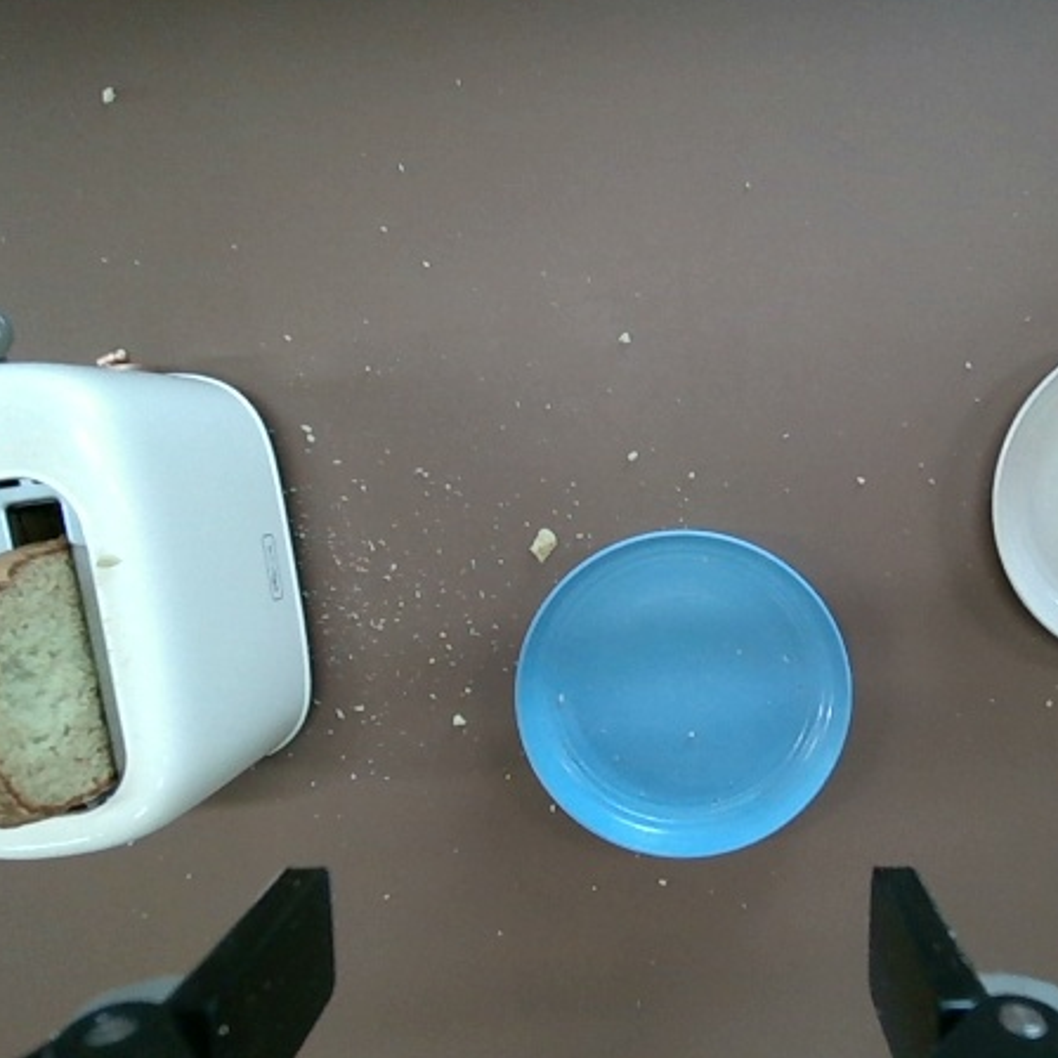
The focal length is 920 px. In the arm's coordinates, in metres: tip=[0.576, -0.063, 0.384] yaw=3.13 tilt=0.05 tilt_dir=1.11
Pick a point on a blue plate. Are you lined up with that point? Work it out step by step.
Blue plate: pixel (683, 671)
Going straight down, the gripper lands at: (658, 562)
Gap right in the picture ≈ 0.013 m
Gap up in the picture ≈ -0.069 m
Picture right, in the arm's axes = (cos(yaw), sin(yaw)) = (cos(3.13), sin(3.13)) = (-1.000, 0.012)
Picture up, in the arm's axes = (-sin(yaw), cos(yaw)) = (-0.012, -1.000)
Move = gap right * picture right + gap up * picture up = 0.013 * (-1.000, 0.012) + (-0.069) * (-0.012, -1.000) = (-0.012, 0.069) m
New position = tip + move = (0.576, -0.063) + (-0.012, 0.069) = (0.564, 0.006) m
Distance to move = sqrt((-0.012)^2 + 0.069^2) = 0.070 m
Lined up (within 0.02 m)? 0.070 >= 0.02, so no
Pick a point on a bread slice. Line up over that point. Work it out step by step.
Bread slice: pixel (5, 662)
Going straight down, the gripper lands at: (658, 562)
Gap right in the picture ≈ -0.249 m
Gap up in the picture ≈ -0.004 m
Picture right, in the arm's axes = (cos(yaw), sin(yaw)) = (cos(3.13), sin(3.13)) = (-1.000, 0.012)
Picture up, in the arm's axes = (-sin(yaw), cos(yaw)) = (-0.012, -1.000)
Move = gap right * picture right + gap up * picture up = -0.249 * (-1.000, 0.012) + (-0.004) * (-0.012, -1.000) = (0.249, 0.001) m
New position = tip + move = (0.576, -0.063) + (0.249, 0.001) = (0.825, -0.062) m
Distance to move = sqrt(0.249^2 + 0.001^2) = 0.249 m
Lined up before moving (within 0.02 m)? 0.249 >= 0.02, so no
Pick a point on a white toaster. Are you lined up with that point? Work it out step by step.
White toaster: pixel (142, 466)
Going straight down, the gripper lands at: (658, 562)
Gap right in the picture ≈ -0.226 m
Gap up in the picture ≈ 0.068 m
Picture right, in the arm's axes = (cos(yaw), sin(yaw)) = (cos(3.13), sin(3.13)) = (-1.000, 0.012)
Picture up, in the arm's axes = (-sin(yaw), cos(yaw)) = (-0.012, -1.000)
Move = gap right * picture right + gap up * picture up = -0.226 * (-1.000, 0.012) + 0.068 * (-0.012, -1.000) = (0.225, -0.071) m
New position = tip + move = (0.576, -0.063) + (0.225, -0.071) = (0.801, -0.134) m
Distance to move = sqrt(0.225^2 + (-0.071)^2) = 0.236 m
Lined up (within 0.02 m)? 0.236 >= 0.02, so no
